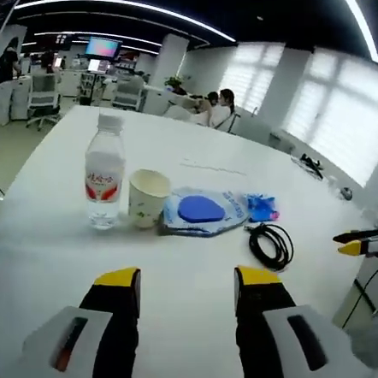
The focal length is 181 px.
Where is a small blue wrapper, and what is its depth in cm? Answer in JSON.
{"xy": [260, 207], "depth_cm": 47.5}
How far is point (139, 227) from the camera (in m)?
0.298
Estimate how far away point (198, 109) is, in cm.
292.9
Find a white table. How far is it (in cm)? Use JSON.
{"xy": [61, 242], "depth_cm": 21.6}
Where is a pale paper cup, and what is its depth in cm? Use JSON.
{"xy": [148, 196], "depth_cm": 25.1}
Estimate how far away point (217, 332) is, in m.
0.184
